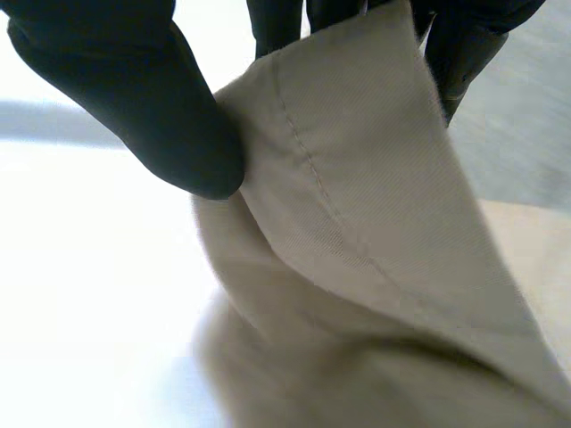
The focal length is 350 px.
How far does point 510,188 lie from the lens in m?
0.555

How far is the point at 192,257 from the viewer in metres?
0.394

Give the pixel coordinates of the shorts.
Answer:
[357, 205]

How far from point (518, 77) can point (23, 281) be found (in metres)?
0.701

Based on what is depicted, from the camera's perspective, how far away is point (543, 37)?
20.12 inches

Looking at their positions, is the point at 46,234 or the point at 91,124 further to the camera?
the point at 91,124

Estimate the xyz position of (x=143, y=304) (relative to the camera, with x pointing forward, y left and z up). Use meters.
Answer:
(0.344, 0.136, -0.092)

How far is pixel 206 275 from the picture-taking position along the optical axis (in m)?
0.380

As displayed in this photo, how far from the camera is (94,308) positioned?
13.00 inches

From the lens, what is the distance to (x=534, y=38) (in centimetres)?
51.9

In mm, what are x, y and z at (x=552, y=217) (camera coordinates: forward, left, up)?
(514, -399, -9)

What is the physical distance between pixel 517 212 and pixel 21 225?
668 mm

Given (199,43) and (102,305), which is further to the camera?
(199,43)

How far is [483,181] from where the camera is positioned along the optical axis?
0.585 metres

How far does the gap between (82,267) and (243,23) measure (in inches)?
23.79

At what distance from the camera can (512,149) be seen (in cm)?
54.9

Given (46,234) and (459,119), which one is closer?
(46,234)

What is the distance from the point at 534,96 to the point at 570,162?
0.111m
